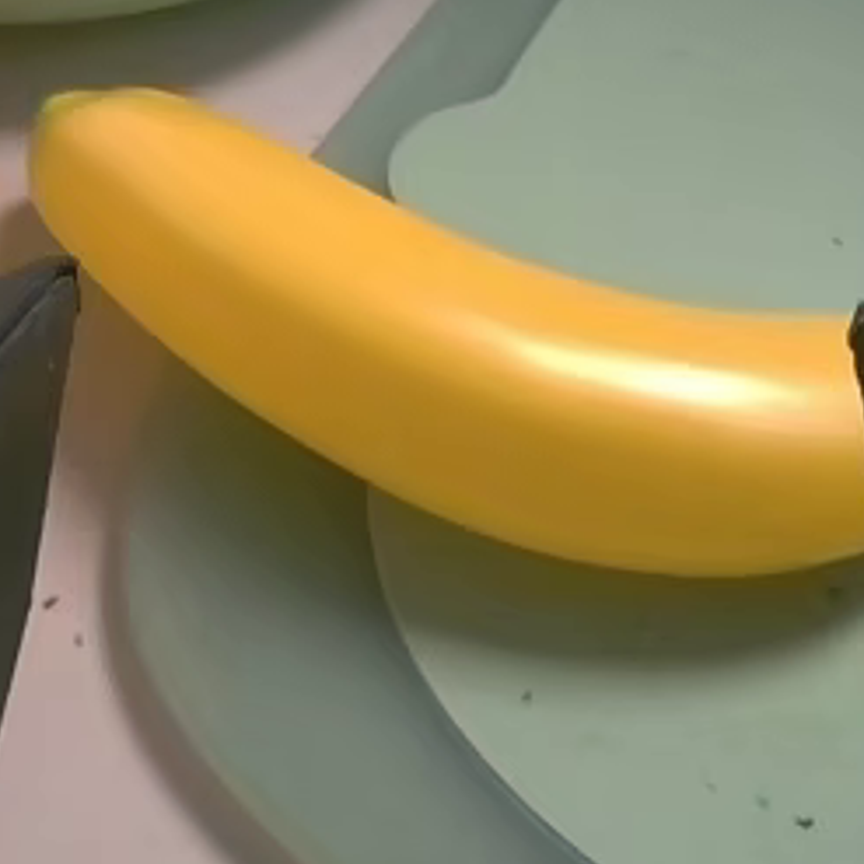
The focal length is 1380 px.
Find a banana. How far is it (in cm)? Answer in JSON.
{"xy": [589, 425], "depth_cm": 17.0}
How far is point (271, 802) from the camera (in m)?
0.169
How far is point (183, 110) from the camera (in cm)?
21.2
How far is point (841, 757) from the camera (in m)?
0.165
